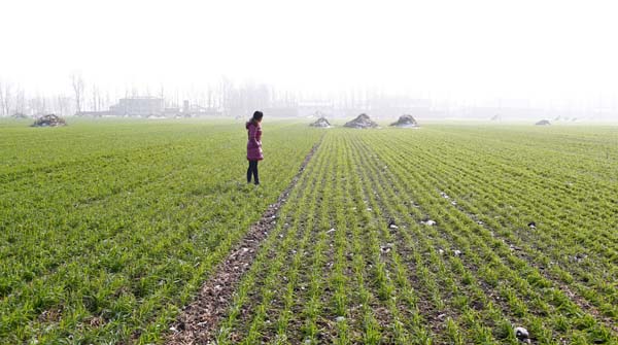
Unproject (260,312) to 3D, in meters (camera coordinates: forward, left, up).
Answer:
(5.18, 0.75, -2.15)

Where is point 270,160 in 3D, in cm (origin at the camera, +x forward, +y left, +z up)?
(2181, 249, 80)

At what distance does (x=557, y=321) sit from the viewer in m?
4.93

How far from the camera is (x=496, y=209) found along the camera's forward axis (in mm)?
10797

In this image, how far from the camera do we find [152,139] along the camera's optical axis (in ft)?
109

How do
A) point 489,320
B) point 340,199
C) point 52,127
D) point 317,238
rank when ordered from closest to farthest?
point 489,320 < point 317,238 < point 340,199 < point 52,127

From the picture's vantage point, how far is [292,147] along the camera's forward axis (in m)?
29.8

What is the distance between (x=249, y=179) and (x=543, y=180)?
512 inches

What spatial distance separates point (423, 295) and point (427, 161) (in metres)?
17.6

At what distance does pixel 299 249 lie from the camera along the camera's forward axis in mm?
7703

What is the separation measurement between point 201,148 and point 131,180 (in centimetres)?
1322

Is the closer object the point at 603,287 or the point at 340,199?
the point at 603,287

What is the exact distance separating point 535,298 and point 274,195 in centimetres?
883

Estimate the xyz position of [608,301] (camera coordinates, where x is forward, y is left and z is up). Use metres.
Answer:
(5.47, -4.84, -2.08)

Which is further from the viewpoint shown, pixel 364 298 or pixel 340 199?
pixel 340 199

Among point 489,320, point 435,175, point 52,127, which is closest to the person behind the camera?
point 489,320

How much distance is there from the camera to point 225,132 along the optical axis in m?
49.1

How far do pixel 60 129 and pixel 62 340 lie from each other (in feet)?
173

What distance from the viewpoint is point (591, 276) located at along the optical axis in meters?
6.25

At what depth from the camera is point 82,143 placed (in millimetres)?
27219

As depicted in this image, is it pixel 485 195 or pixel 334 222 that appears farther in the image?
pixel 485 195

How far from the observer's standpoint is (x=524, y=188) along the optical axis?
13609mm

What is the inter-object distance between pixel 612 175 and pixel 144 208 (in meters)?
20.3
